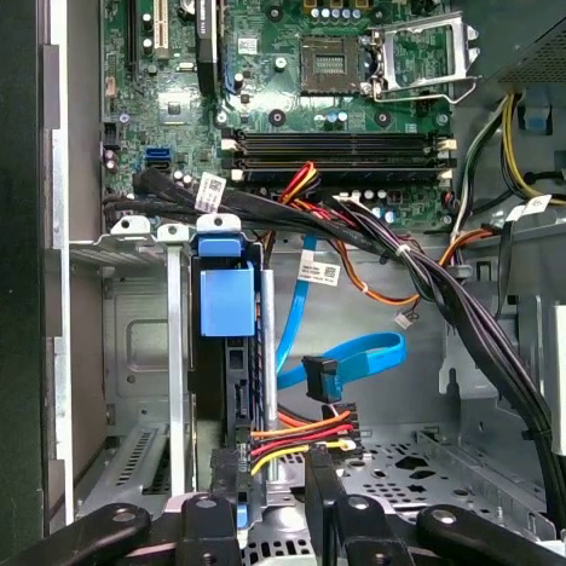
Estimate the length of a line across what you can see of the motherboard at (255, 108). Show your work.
True size ≈ 24.3 cm
Edges: (103, 108), (450, 108)
Apparent size = 450 - 103 = 347 px
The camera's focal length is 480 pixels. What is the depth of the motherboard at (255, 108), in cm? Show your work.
Depth = focal length * true size / apparent size = 480 * 24.3 / 347 = 33.6 cm
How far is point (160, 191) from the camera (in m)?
0.271
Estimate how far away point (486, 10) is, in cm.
30.4
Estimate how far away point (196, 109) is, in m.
0.330
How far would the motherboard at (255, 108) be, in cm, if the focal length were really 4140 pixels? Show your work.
Depth = focal length * true size / apparent size = 4140 * 24.3 / 347 = 289.9 cm
